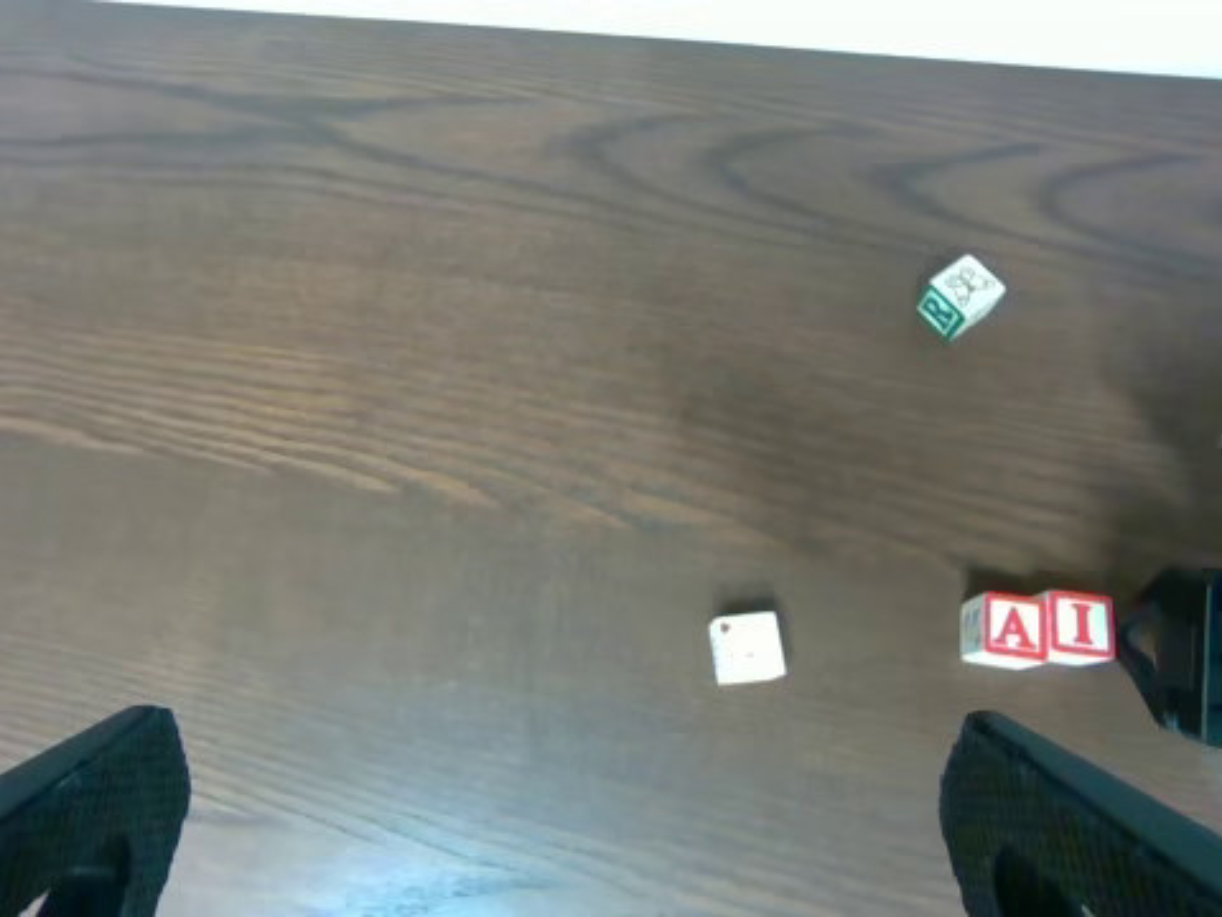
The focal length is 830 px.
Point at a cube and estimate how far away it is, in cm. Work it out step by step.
Position in the image: (966, 291)
Edge pixels: (937, 274), (982, 319)
Size in pixels = √((982 - 937)² + (319 - 274)²) = 64 px
Real size ≈ 3.5 cm
Depth = focal length × real size / size in pixels = 830 × 3.5 / 64 = 45.4 cm
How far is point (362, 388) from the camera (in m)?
0.50
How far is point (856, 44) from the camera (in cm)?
55.5
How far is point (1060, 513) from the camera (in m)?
0.44
